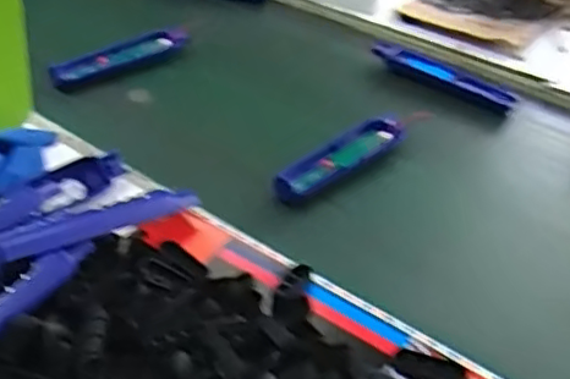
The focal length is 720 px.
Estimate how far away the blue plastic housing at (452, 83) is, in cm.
81.8
